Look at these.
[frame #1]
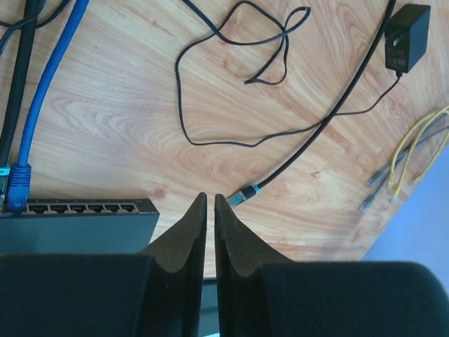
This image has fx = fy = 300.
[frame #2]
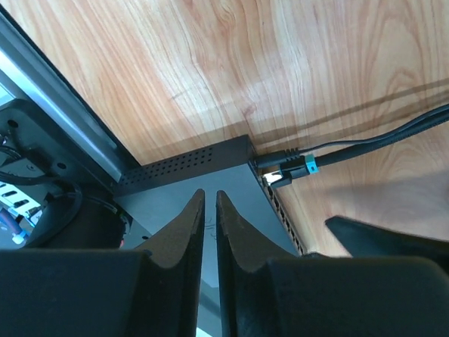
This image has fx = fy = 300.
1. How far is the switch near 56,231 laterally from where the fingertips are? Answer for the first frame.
For the fingers to line up with the switch near 56,231, the hand should shift 120 mm to the left.
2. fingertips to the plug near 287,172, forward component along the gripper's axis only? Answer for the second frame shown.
The fingertips would draw even with the plug near 287,172 after a forward move of 33 mm.
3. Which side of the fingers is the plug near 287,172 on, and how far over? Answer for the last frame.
Relative to the jaws, the side-to-side position of the plug near 287,172 is 48 mm to the right.
